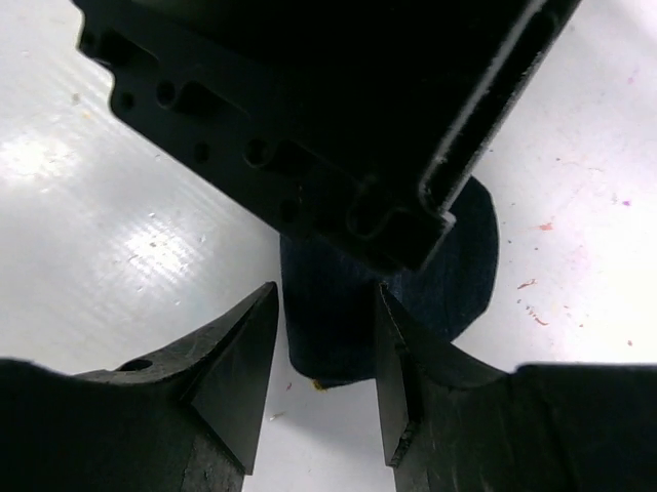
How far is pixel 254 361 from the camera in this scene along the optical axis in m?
0.109

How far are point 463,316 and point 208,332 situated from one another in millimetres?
107

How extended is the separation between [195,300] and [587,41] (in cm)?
20.1

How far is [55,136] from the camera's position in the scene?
15.1 cm

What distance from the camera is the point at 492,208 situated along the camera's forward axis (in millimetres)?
170

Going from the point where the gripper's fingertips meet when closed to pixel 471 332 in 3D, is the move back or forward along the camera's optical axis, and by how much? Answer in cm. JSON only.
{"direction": "forward", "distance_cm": 3.1}

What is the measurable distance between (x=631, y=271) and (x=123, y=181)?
227 mm

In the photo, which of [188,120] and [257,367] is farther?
[257,367]

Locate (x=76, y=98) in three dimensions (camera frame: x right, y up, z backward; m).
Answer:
(-0.098, 0.055, -0.151)

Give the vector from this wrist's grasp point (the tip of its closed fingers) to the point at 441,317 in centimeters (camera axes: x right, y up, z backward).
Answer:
(4.7, -1.1, -1.3)

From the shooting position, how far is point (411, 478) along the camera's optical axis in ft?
0.257

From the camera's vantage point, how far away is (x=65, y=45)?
14.8 centimetres

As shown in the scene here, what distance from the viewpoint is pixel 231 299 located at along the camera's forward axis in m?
0.165

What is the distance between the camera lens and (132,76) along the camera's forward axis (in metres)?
0.076

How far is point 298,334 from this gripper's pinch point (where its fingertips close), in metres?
0.020

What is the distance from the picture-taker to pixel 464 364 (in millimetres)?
77

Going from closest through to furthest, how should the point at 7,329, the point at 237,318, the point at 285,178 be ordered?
1. the point at 285,178
2. the point at 237,318
3. the point at 7,329

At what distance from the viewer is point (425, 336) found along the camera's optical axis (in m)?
0.094

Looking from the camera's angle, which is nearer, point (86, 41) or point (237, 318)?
point (86, 41)

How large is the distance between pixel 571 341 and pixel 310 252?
135mm

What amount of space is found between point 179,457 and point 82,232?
0.123 m

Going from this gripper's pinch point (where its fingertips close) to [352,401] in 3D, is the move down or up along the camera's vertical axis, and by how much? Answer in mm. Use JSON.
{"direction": "down", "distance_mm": 50}

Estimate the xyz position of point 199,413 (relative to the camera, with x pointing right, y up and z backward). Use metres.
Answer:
(-0.023, -0.029, -0.068)

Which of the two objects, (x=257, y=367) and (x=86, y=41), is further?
(x=257, y=367)

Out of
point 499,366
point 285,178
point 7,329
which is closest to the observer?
point 285,178

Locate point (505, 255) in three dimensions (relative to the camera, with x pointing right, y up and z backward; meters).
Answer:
(0.075, -0.005, -0.179)

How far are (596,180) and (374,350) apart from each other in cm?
12.7
